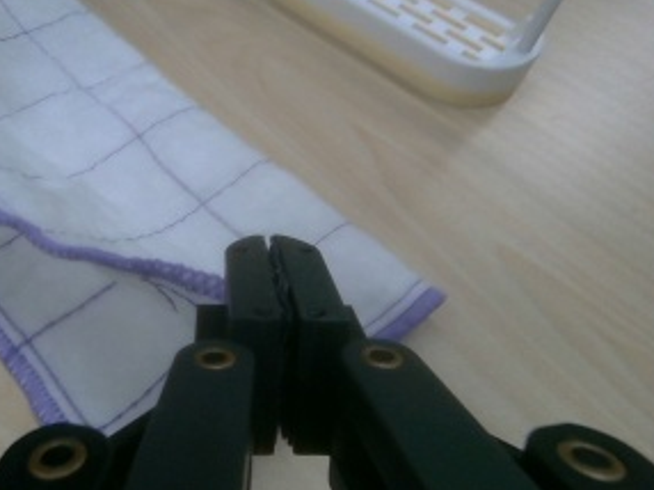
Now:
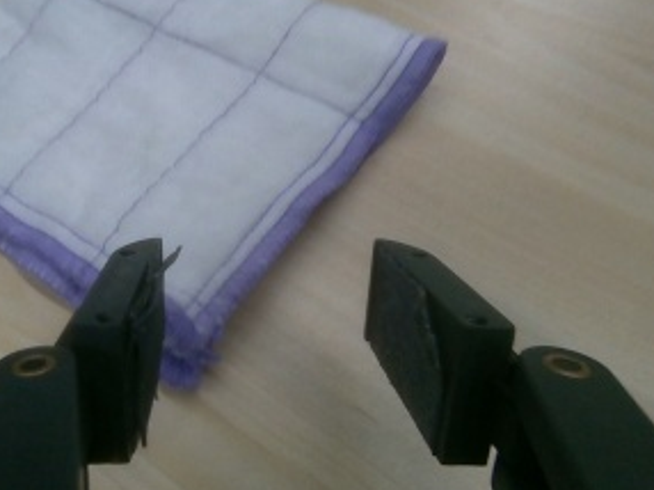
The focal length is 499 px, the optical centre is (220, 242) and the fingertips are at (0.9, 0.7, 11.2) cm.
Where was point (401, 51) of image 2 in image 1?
[407, 293]
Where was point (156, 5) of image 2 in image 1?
[209, 185]
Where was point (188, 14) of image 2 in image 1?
[233, 201]
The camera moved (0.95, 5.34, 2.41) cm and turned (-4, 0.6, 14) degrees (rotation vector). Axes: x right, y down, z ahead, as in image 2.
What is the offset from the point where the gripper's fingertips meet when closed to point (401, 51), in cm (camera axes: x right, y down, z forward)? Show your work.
Same point in image 1: (407, 293)
Lens distortion: small
Corrected for the turn = (407, 293) rotated by (4, -0.6, -14) degrees = (403, 212)
Disparity in y = 212 − 51 = 161 px
Pixels from centre = 212 − 242 = -30 px
Depth = (focal length × move down − pixels from centre × move ahead) / disparity = (499 × 5.34 − (-30) × 2.41) / 161 = (2664.66 − (-72.3)) / 161 = 2736.96 / 161 = 17.0 cm
Right of the camera = (x − centre x) × depth / focal length = (401 − 220) × 17.0 / 499 = 6.2 cm
Down from the camera = (y − centre y) × depth / focal length = (51 − 242) × 17.0 / 499 = -6.5 cm
From the fingertips = (right, down, depth) − fingertips = (6.2, -6.5, 17.0) − (0.9, 0.7, 11.2) = (5.3, -7.2, 5.8) cm
Between the fingers? no
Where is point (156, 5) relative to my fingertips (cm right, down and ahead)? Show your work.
Same point in image 1: (209, 185)
Lens distortion: small
Corrected for the turn = (209, 185) rotated by (4, -0.6, -14) degrees = (186, 155)
Disparity in y = 155 − 5 = 150 px
Pixels from centre = 155 − 242 = -87 px
Depth = (focal length × move down − pixels from centre × move ahead) / disparity = (499 × 5.34 − (-87) × 2.41) / 150 = (2664.66 − (-209.67)) / 150 = 2874.33 / 150 = 19.2 cm
Right of the camera = (x − centre x) × depth / focal length = (156 − 220) × 19.2 / 499 = -2.5 cm
Down from the camera = (y − centre y) × depth / focal length = (5 − 242) × 19.2 / 499 = -9.1 cm
From the fingertips = (right, down, depth) − fingertips = (-2.5, -9.1, 19.2) − (0.9, 0.7, 11.2) = (-3.4, -9.8, 8.0) cm
Between the fingers? no
